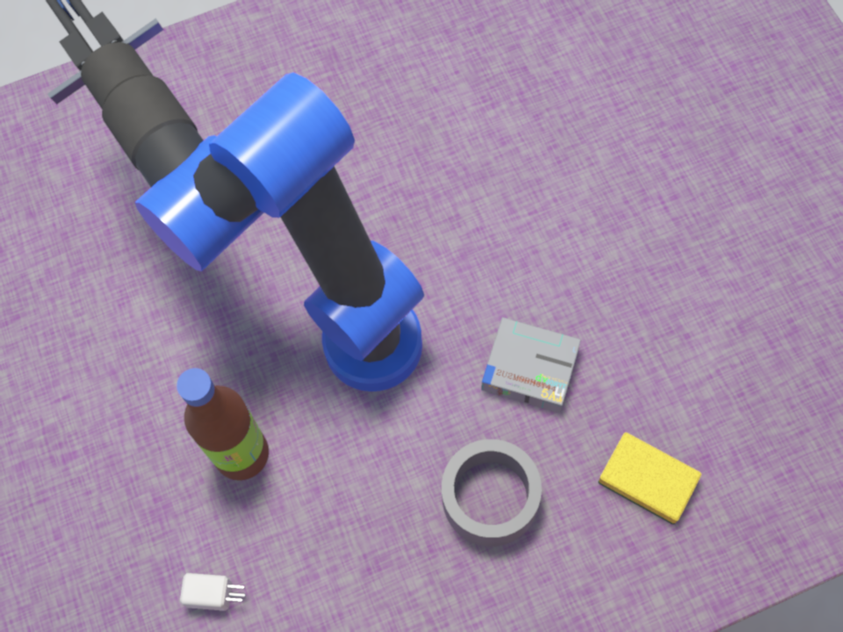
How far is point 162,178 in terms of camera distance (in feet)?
3.24

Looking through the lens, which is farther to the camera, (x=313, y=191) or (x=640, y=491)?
(x=640, y=491)

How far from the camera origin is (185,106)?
4.513 feet

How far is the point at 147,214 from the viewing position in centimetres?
98.7

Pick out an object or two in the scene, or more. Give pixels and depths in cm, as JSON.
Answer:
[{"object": "box", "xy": [530, 364], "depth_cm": 120.5}, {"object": "sponge", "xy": [650, 478], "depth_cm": 116.0}]

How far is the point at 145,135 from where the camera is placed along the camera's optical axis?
100.0 centimetres

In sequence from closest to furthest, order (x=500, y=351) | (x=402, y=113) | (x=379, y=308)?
(x=379, y=308)
(x=500, y=351)
(x=402, y=113)

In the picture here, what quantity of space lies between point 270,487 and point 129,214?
37.3 centimetres

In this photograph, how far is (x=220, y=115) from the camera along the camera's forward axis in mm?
1369

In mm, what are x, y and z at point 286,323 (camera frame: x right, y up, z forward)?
(-151, -8, 1264)

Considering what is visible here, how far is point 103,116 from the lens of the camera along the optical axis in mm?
1034

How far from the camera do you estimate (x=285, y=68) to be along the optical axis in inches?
54.78

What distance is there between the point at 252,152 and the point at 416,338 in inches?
14.85

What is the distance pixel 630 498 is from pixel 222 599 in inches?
16.72

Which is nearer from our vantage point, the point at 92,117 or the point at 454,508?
the point at 454,508

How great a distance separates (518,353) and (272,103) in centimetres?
42.8

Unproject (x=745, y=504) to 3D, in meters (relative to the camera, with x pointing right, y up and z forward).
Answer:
(0.336, -0.195, 1.171)

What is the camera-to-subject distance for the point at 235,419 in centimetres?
106.5
